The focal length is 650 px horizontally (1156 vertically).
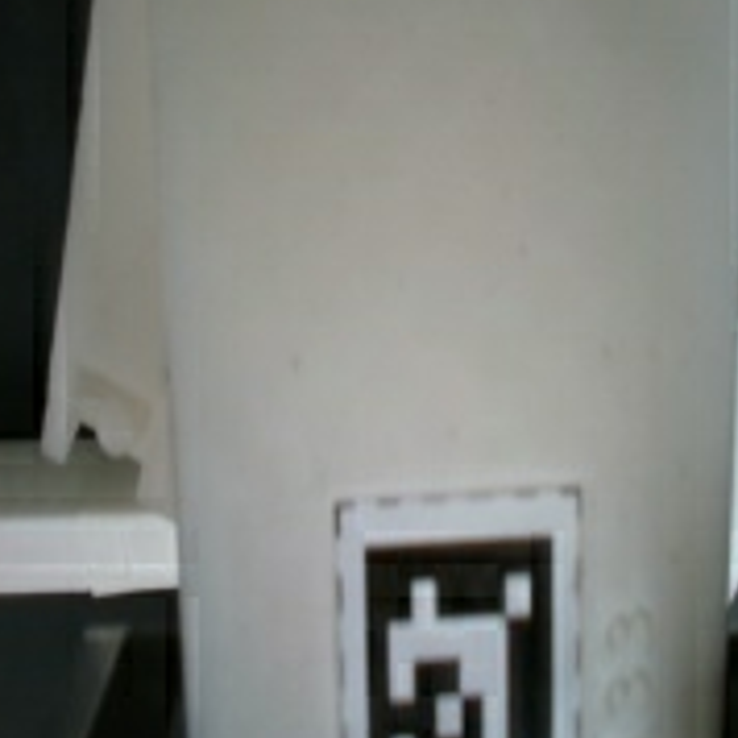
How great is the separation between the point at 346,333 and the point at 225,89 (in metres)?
0.019

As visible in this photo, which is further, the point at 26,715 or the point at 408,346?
the point at 26,715

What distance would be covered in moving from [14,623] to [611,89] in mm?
295

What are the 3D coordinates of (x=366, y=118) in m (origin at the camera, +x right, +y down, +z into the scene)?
(0.000, -0.015, 0.067)

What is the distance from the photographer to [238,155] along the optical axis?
0.068 meters

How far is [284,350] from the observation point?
0.070m

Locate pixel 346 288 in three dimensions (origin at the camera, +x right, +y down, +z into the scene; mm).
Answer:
(-2, -5, 69)

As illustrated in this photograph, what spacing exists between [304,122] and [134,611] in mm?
241

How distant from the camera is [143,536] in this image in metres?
0.250

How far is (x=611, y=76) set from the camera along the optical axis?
0.217ft

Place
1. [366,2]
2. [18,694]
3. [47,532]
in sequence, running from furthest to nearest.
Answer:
[18,694], [47,532], [366,2]

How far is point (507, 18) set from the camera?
0.066 meters

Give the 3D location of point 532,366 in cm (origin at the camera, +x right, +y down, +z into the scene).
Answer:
(1.8, 0.0, 7.0)

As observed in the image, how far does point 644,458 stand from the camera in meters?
0.070

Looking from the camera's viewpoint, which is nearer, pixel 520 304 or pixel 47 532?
pixel 520 304

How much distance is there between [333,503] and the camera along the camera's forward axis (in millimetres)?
72

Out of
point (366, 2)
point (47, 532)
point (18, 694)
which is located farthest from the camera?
point (18, 694)

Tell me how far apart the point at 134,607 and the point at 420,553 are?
0.235 m

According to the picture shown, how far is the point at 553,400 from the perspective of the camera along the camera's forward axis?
0.070 m

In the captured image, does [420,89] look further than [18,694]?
No

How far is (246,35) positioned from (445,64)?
2.0 centimetres

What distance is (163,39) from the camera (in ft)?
0.220

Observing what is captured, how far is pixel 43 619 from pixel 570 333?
279 mm
